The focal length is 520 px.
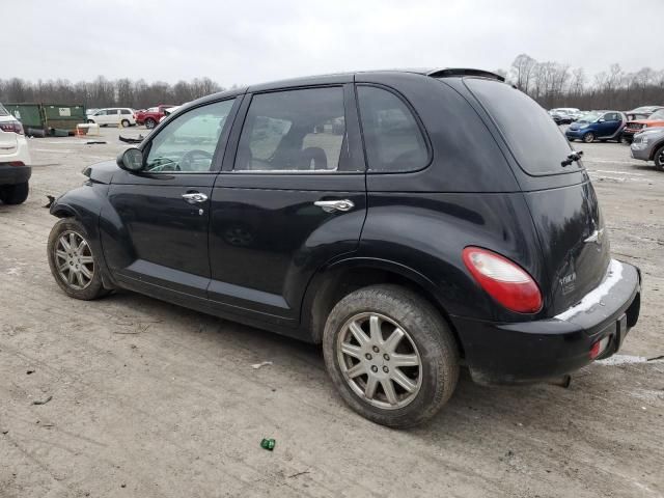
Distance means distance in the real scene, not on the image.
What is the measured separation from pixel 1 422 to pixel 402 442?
2.11 metres

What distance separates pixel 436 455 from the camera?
254 centimetres

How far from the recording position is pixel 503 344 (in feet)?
7.69

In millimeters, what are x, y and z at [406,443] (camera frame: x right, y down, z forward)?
(376, 986, 2639)

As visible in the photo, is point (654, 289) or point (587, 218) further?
point (654, 289)

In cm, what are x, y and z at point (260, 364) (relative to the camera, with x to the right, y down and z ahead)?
(-47, 77, 345)

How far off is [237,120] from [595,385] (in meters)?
2.80

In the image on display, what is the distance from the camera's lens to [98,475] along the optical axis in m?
2.38

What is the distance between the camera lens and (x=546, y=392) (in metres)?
3.12

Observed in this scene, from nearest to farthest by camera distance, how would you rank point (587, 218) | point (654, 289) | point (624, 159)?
point (587, 218)
point (654, 289)
point (624, 159)

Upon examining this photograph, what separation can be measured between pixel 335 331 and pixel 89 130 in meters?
31.9

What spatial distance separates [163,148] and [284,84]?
1.16 m

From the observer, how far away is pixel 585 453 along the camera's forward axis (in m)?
2.56

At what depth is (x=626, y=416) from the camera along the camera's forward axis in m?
2.87

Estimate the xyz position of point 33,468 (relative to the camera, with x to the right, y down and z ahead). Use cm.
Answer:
(-139, 102, 242)

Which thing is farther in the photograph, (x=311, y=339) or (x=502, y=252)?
(x=311, y=339)

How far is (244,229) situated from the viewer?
3184 millimetres

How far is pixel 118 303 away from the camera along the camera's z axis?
448 centimetres

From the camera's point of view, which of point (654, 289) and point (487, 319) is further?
point (654, 289)

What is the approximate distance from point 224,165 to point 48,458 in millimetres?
1900

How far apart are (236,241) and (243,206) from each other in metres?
0.22

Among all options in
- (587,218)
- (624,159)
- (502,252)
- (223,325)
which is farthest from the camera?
(624,159)

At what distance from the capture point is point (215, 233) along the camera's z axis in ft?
11.0
